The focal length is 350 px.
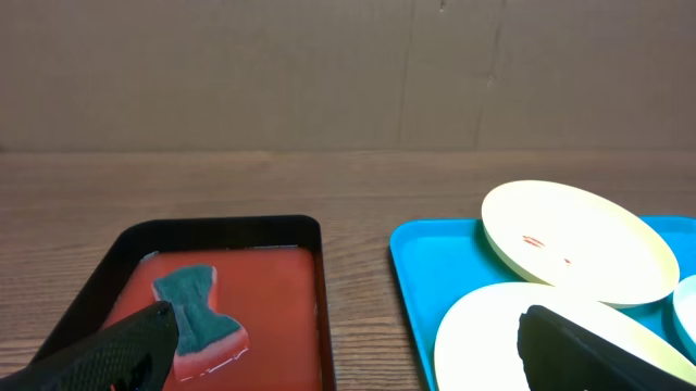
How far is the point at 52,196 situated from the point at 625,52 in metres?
0.90

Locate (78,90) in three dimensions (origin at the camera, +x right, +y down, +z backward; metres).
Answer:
(-0.420, -0.165, -0.543)

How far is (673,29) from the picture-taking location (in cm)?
58.0

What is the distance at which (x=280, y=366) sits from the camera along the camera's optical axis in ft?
0.85

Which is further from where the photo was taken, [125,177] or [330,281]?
[125,177]

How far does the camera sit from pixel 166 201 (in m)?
0.46

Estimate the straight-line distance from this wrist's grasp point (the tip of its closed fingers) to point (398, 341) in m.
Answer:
0.21

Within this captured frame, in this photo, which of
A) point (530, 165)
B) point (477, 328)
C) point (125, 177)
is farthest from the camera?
point (530, 165)

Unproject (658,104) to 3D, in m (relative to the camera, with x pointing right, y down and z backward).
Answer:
(0.569, -0.169, -0.643)

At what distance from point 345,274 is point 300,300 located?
0.185 ft

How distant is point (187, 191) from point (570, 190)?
0.49m

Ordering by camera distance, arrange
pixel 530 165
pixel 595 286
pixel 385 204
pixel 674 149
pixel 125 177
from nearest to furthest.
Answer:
pixel 595 286 → pixel 385 204 → pixel 125 177 → pixel 530 165 → pixel 674 149

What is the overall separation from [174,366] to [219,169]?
13.86 inches

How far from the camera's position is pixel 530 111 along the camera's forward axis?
2.056ft

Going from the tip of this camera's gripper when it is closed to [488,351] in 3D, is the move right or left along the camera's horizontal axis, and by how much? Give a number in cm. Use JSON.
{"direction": "right", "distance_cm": 11.1}

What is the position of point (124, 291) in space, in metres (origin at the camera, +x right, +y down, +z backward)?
(-0.200, 0.085, -0.311)

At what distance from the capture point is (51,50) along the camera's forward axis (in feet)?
1.68

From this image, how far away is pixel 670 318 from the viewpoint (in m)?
0.31

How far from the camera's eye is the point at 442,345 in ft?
0.85

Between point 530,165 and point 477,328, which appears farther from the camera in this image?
point 530,165

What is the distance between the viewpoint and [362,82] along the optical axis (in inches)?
22.67

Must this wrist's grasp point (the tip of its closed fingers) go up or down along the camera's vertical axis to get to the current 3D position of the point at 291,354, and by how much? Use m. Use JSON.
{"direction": "down", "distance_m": 0.087}

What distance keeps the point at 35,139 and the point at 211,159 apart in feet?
0.96

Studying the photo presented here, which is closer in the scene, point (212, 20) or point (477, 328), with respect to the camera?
point (477, 328)

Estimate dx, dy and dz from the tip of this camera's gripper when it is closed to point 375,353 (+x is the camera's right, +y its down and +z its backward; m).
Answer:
(0.022, 0.089, -0.180)

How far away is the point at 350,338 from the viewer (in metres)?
0.29

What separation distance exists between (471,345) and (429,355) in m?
0.04
